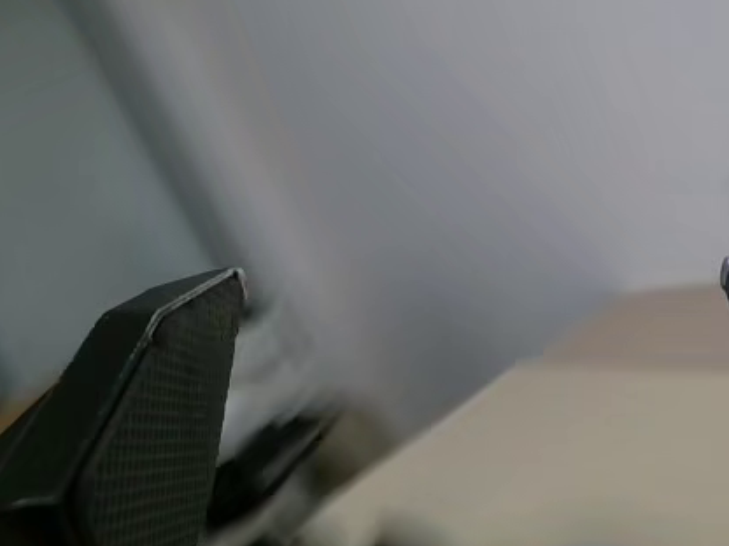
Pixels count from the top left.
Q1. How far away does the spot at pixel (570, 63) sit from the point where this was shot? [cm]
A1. 82 centimetres

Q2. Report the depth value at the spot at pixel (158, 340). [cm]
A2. 7 centimetres

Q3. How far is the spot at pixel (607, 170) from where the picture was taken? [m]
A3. 0.84 metres

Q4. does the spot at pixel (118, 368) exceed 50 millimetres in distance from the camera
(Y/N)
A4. Y

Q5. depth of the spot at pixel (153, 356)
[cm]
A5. 7 centimetres

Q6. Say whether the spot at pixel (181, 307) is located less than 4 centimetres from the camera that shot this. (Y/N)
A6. N

